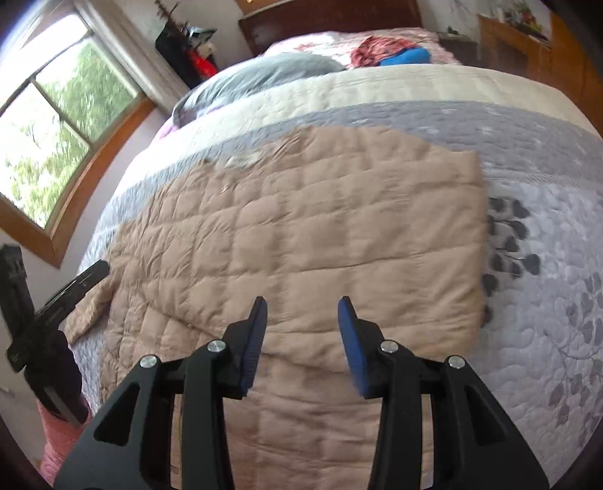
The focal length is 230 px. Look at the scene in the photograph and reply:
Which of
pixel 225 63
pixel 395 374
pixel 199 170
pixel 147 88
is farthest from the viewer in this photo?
pixel 225 63

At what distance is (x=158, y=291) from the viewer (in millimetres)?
269

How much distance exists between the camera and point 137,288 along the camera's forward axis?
0.29 metres

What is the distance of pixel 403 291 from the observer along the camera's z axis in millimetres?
158

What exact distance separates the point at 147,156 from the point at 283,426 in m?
0.82

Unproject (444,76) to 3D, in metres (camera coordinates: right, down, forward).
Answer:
(0.276, -0.330, 0.290)

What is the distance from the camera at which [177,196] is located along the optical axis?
0.35 meters

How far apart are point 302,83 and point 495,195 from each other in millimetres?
457

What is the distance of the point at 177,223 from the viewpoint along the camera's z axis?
316 millimetres

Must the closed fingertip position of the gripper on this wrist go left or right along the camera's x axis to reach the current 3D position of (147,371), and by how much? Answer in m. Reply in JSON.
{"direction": "left", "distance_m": 0.055}

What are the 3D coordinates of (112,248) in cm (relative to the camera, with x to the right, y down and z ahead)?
(-38.7, 0.5, 35.4)

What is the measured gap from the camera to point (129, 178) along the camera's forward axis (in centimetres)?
59.0

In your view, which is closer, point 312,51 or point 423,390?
point 423,390

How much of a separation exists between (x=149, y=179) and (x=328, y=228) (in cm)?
52.7

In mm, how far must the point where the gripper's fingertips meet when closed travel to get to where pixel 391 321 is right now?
67

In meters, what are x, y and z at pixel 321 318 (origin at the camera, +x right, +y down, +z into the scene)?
(0.015, 0.059, 0.182)

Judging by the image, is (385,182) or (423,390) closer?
(423,390)

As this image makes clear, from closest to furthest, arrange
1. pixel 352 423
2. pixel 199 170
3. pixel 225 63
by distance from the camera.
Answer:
pixel 352 423
pixel 199 170
pixel 225 63

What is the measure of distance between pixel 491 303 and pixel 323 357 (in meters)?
0.15

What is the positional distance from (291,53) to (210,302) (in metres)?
0.91

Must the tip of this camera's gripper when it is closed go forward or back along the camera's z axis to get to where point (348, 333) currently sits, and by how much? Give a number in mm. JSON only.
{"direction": "back", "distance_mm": 34}

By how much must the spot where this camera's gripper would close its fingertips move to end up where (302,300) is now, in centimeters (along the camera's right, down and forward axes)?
(-0.1, 1.0, 6.7)

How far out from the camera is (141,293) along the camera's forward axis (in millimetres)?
279

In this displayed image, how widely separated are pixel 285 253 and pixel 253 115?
354 millimetres

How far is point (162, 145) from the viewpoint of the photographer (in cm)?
58.6

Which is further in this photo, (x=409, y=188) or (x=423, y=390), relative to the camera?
(x=409, y=188)

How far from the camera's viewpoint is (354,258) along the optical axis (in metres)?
0.19
